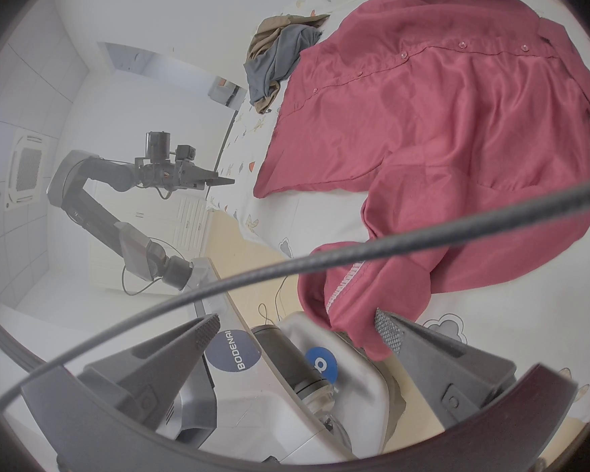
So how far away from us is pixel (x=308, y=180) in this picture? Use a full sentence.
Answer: The scene depth at pixel (x=308, y=180) is 11 in.
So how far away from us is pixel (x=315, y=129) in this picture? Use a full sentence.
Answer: The scene depth at pixel (x=315, y=129) is 11 in.
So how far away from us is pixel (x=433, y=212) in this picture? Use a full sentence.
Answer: The scene depth at pixel (x=433, y=212) is 5 in.
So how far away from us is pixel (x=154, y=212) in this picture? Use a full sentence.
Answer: The scene depth at pixel (x=154, y=212) is 78 in.
